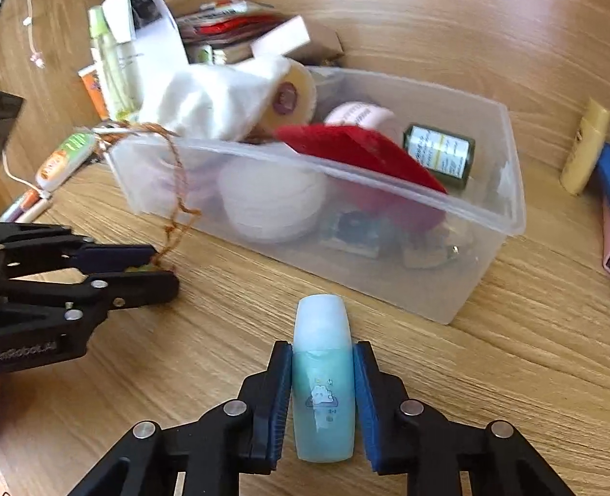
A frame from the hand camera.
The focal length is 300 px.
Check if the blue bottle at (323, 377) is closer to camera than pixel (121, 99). Yes.
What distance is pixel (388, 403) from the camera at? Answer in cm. 7.6
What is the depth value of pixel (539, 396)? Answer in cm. 9.9
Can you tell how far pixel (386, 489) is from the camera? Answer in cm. 8.6
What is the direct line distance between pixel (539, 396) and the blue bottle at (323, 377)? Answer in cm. 11.1
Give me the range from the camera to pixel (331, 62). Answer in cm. 29.7
